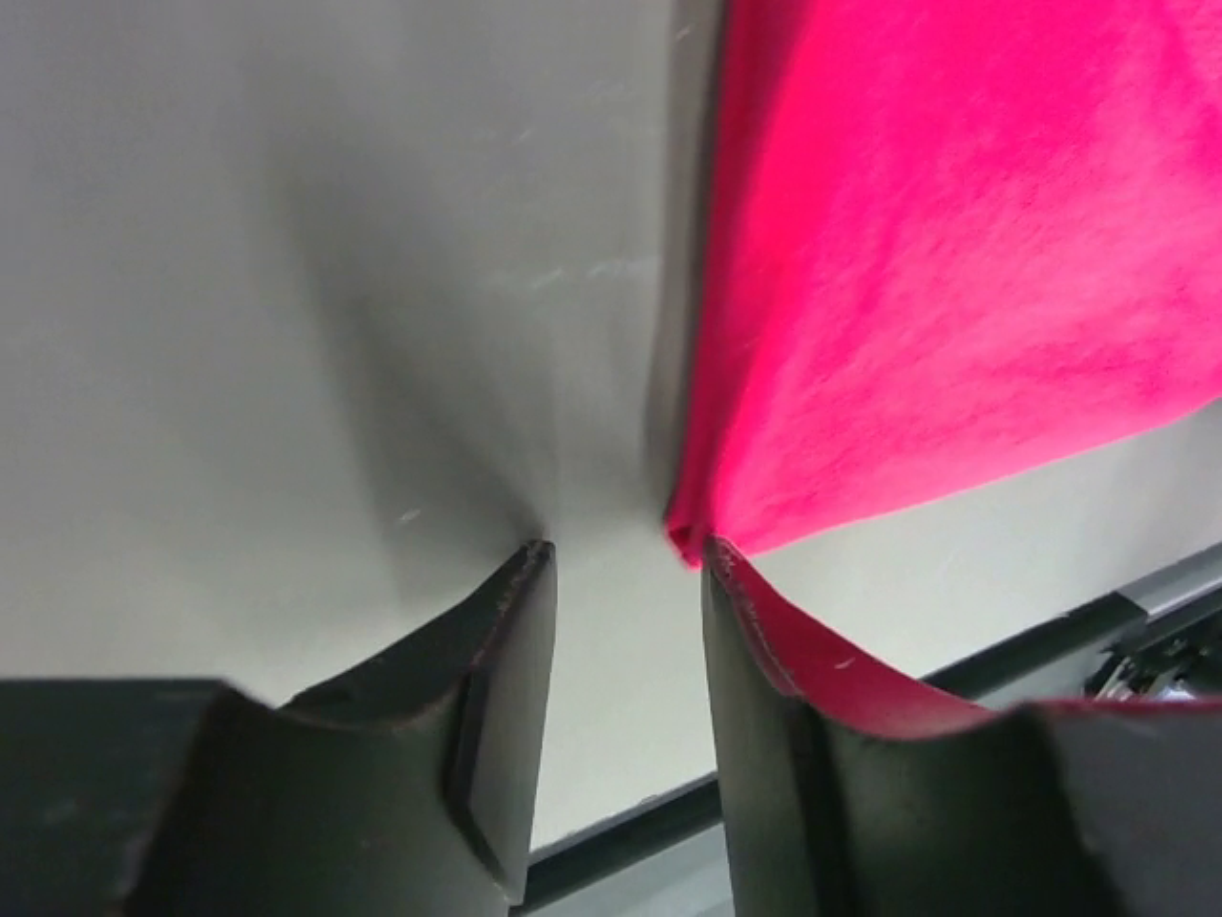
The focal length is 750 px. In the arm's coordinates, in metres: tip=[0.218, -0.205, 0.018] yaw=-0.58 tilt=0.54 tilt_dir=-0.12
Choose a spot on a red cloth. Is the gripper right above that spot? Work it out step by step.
Red cloth: pixel (965, 256)
Spot straight below the gripper: (605, 529)
Error right in the picture ≈ 0.074 m
Error up in the picture ≈ 0.048 m
Picture right, in the arm's axes = (cos(yaw), sin(yaw)) = (cos(-0.58), sin(-0.58)) = (0.836, -0.548)
Picture up, in the arm's axes = (-sin(yaw), cos(yaw)) = (0.548, 0.836)
Move = error right · picture right + error up · picture up = 0.074 · (0.836, -0.548) + 0.048 · (0.548, 0.836) = (0.088, 0.000) m
New position = tip + move = (0.218, -0.205) + (0.088, 0.000) = (0.306, -0.205) m
Length of the move = √(0.088² + 0.000²) = 0.088 m
Lined up (within 0.02 m)? 0.088 ≥ 0.02, so no
